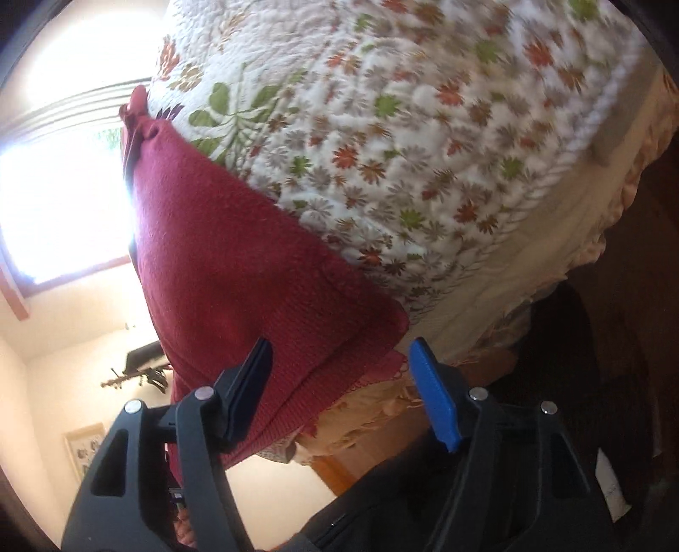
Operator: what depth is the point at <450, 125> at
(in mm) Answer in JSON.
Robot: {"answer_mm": 98}
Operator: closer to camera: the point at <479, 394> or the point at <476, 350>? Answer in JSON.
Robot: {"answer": "point at <479, 394>"}
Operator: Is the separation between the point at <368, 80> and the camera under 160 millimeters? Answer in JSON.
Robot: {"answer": true}
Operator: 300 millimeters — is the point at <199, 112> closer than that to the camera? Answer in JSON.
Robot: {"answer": true}
